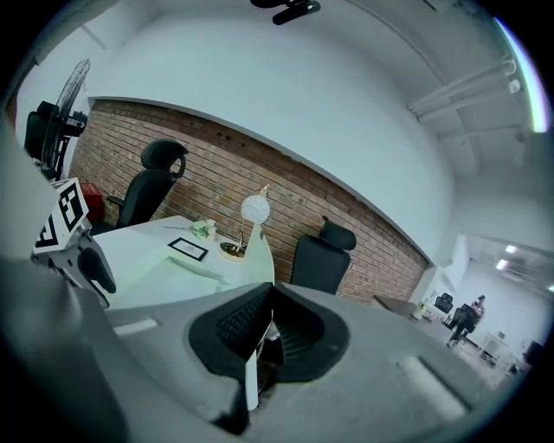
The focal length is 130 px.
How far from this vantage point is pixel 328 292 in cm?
79.7

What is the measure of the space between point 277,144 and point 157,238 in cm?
79.3

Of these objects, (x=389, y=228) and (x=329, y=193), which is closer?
(x=329, y=193)

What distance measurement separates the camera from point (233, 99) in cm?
63.4

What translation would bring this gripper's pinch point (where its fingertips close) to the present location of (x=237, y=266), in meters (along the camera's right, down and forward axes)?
(-0.163, 0.169, 0.476)

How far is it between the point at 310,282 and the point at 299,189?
615 millimetres

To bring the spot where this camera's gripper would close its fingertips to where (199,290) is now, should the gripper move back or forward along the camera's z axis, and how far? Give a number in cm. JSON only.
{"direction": "forward", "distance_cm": 22.7}

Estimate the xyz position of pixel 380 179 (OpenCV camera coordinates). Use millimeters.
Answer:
(823, -304, 824)

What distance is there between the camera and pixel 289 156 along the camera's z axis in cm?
80.2

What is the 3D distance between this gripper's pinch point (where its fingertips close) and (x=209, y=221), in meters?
0.709

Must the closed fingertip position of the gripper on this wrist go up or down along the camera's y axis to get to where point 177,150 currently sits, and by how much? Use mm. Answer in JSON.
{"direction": "up", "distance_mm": 379}

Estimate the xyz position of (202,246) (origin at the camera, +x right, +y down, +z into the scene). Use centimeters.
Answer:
(-34.7, 13.4, 58.9)

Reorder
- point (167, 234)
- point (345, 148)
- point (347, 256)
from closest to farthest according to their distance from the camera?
point (167, 234), point (345, 148), point (347, 256)

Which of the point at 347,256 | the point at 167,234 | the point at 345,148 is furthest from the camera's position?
the point at 347,256

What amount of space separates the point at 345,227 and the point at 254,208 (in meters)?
0.798

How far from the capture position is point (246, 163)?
83.2 centimetres

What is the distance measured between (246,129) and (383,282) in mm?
1954

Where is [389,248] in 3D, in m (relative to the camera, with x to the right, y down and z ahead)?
(1.208, 0.311, 1.081)

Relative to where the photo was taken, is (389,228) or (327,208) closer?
(327,208)

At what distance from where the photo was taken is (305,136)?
0.721 meters

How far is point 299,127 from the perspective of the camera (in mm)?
709

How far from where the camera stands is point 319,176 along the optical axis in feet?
2.945

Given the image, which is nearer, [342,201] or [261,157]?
[261,157]

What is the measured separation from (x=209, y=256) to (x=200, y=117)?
0.974m

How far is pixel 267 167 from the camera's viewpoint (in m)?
0.852

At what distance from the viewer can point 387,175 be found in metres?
0.828

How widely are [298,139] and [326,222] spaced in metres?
0.539
